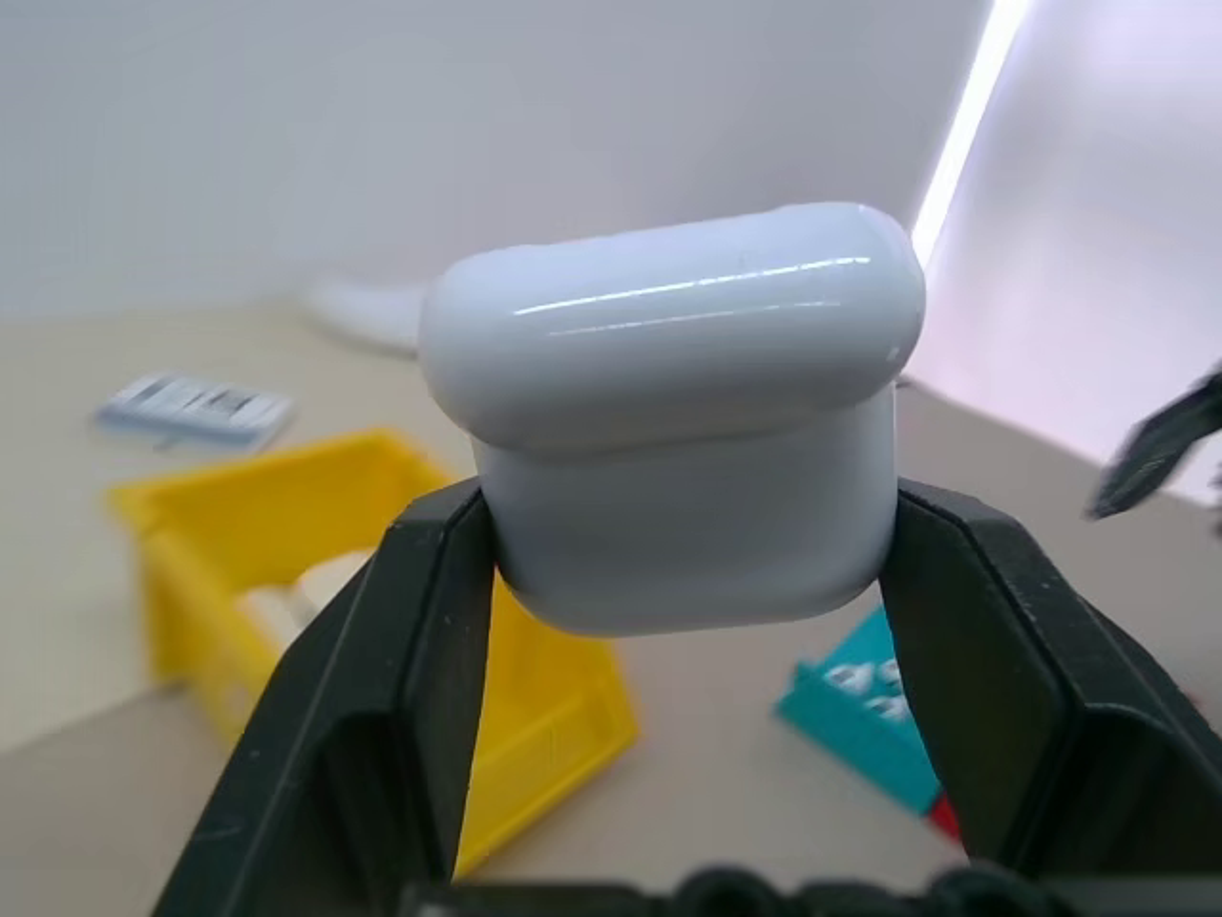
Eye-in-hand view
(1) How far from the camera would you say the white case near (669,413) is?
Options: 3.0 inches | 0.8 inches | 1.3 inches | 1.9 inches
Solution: 3.0 inches
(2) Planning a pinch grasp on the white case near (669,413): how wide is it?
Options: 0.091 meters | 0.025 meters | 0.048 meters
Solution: 0.048 meters
